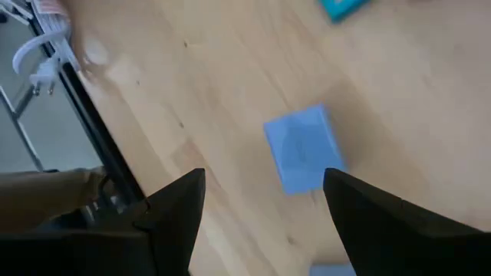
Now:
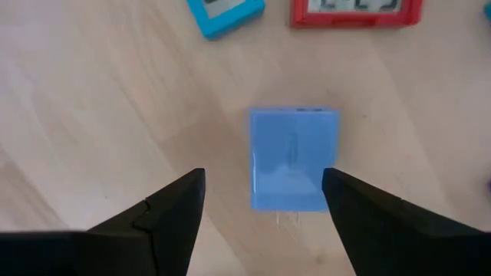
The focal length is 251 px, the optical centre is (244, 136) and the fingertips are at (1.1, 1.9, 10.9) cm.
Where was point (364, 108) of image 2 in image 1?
out of view
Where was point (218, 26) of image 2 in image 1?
[341, 9]
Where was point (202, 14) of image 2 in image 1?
[329, 0]
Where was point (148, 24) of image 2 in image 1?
[287, 23]
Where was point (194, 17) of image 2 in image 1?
[322, 6]
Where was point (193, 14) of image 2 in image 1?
[322, 4]
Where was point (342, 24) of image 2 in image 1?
out of view
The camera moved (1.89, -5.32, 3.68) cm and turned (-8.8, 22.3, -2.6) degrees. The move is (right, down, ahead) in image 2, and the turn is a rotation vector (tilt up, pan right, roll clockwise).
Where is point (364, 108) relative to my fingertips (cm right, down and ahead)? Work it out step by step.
Match in image 1: out of view, so can't triangulate
Depth ≈ 14.9 cm
Right of the camera = (x - centre x) × depth / focal length = (364 - 244) × 14.9 / 251 = 7.1 cm
Down from the camera = (y - centre y) × depth / focal length = (108 - 136) × 14.9 / 251 = -1.7 cm
From the fingertips = (right, down, depth) - fingertips = (7.1, -1.7, 14.9) - (1.1, 1.9, 10.9) = (6.0, -3.6, 4.0) cm
Between the fingers? no
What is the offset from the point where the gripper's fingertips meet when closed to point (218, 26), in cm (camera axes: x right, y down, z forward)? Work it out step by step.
Match in image 1: (341, 9)
Lens distortion: small
Corrected for the turn = (341, 9) rotated by (8.8, -22.3, 2.6) degrees = (249, -29)
Disparity in y = -29 - 26 = -55 px
Pixels from centre = -29 - 136 = -165 px
Depth = (focal length × move down - pixels from centre × move ahead) / disparity = (251 × (-5.32) - (-165) × 3.68) / (-55) = (-1335.32 - (-607.2)) / (-55) = -728.12 / (-55) = 13.2 cm
Right of the camera = (x - centre x) × depth / focal length = (218 - 244) × 13.2 / 251 = -1.4 cm
Down from the camera = (y - centre y) × depth / focal length = (26 - 136) × 13.2 / 251 = -5.8 cm
From the fingertips = (right, down, depth) - fingertips = (-1.4, -5.8, 13.2) - (1.1, 1.9, 10.9) = (-2.5, -7.7, 2.3) cm
Between the fingers? no
